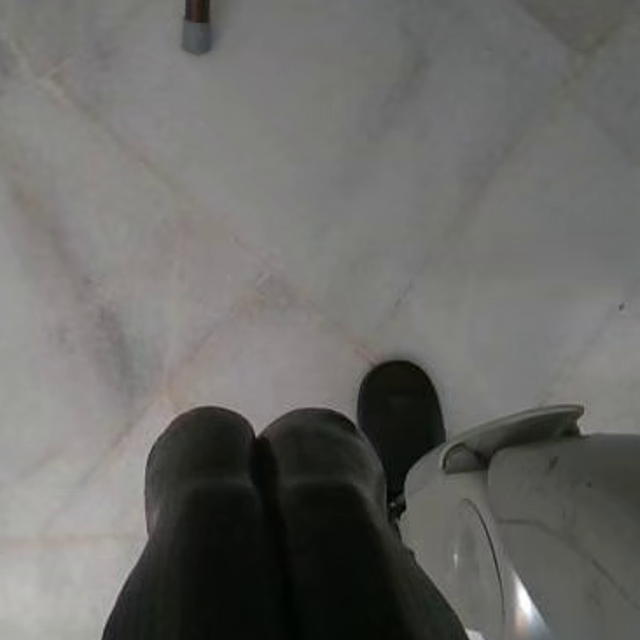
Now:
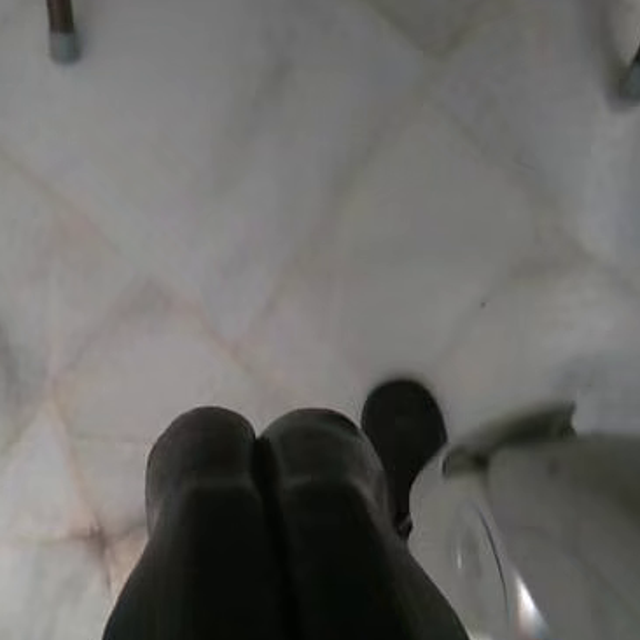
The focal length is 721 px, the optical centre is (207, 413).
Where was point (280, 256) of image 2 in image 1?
[410, 254]
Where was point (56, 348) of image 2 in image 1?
[173, 342]
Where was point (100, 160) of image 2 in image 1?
[227, 152]
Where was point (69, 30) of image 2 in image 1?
[204, 21]
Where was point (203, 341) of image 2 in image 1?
[326, 339]
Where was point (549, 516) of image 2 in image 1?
moved
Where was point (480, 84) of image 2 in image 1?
[626, 83]
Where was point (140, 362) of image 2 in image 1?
[260, 358]
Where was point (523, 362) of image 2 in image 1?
out of view
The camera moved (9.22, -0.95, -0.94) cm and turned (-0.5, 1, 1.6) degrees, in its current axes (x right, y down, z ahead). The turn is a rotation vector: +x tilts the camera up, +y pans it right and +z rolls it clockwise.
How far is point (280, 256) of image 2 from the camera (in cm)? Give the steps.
Same point in image 1: (410, 254)
Lens distortion: small
Corrected for the turn = (410, 254) rotated by (0.5, -1, -1.6) degrees = (392, 243)
Shift in x = 392 - 280 = 112 px
Pixels from centre = 392 - 207 = 185 px
Depth = (focal length * move right - pixels from centre * move ahead) / shift = (721 * 9.22 - 185 * (-0.94)) / 112 = (6647.62 - (-173.9)) / 112 = 6821.52 / 112 = 60.9 cm
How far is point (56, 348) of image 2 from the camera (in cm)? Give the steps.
Same point in image 1: (173, 342)
Lens distortion: small
Corrected for the turn = (173, 342) rotated by (0.5, -1, -1.6) degrees = (158, 337)
Shift in x = 158 - 56 = 102 px
Pixels from centre = 158 - 207 = -49 px
Depth = (focal length * move right - pixels from centre * move ahead) / shift = (721 * 9.22 - (-49) * (-0.94)) / 102 = (6647.62 - 46.06) / 102 = 6601.56 / 102 = 64.7 cm
